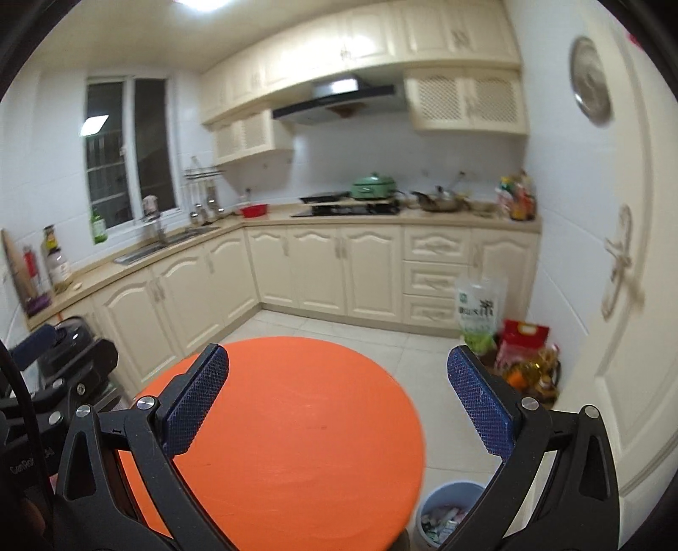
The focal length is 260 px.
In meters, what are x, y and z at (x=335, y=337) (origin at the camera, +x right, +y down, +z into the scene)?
(0.002, 0.440, 1.800)

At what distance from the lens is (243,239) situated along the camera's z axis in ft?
6.465

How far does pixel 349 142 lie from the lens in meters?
1.927

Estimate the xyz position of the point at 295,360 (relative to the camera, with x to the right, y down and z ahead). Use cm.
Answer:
(-8.7, 18.9, 55.0)

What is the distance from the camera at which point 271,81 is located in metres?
1.566

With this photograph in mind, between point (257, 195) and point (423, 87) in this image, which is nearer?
point (423, 87)

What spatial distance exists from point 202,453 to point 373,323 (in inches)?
61.82

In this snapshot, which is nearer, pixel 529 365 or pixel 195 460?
pixel 195 460

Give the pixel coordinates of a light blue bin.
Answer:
(449, 509)

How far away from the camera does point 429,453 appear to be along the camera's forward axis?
2.944 feet

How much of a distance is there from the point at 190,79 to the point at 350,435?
2.890 m

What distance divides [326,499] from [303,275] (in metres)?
1.692

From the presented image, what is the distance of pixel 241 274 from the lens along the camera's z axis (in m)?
1.983

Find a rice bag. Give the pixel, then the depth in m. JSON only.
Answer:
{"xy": [479, 314], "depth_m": 1.346}

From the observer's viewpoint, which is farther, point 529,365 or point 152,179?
point 152,179

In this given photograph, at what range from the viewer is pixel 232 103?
175.9 cm

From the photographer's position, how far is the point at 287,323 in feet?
6.619

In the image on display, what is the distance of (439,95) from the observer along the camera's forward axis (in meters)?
1.266

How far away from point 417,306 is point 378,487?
56.72 inches

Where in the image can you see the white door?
[627,296]
